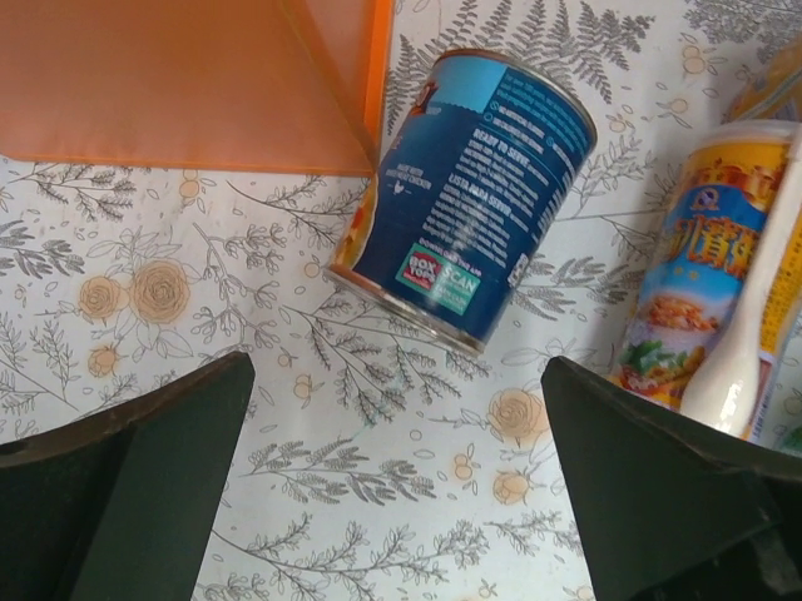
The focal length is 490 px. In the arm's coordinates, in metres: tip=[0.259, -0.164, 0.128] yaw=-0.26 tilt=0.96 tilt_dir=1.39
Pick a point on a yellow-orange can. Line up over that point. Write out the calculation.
Yellow-orange can: pixel (724, 194)
Spot straight below the gripper: (419, 357)
Offset right in the image ≈ 0.132 m
Offset up in the image ≈ 0.070 m
Image right, in the arm's axes = (cos(yaw), sin(yaw)) = (cos(-0.26), sin(-0.26)) = (0.966, -0.257)
Image up, in the arm's axes = (-sin(yaw), cos(yaw)) = (0.257, 0.966)
Move = offset right × image right + offset up × image up = 0.132 × (0.966, -0.257) + 0.070 × (0.257, 0.966) = (0.146, 0.034) m
New position = tip + move = (0.259, -0.164) + (0.146, 0.034) = (0.405, -0.130) m
Length of the move = √(0.146² + 0.034²) = 0.150 m
Lined up before moving (within 0.02 m)? 0.150 ≥ 0.02, so no
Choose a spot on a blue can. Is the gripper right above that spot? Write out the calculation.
Blue can: pixel (464, 199)
Spot straight below the gripper: (419, 357)
Offset right in the image ≈ 0.024 m
Offset up in the image ≈ 0.063 m
Image right, in the arm's axes = (cos(yaw), sin(yaw)) = (cos(-0.26), sin(-0.26)) = (0.966, -0.257)
Image up, in the arm's axes = (-sin(yaw), cos(yaw)) = (0.257, 0.966)
Move = offset right × image right + offset up × image up = 0.024 × (0.966, -0.257) + 0.063 × (0.257, 0.966) = (0.039, 0.055) m
New position = tip + move = (0.259, -0.164) + (0.039, 0.055) = (0.298, -0.109) m
Length of the move = √(0.039² + 0.055²) = 0.067 m
Lined up (within 0.02 m)? 0.067 ≥ 0.02, so no
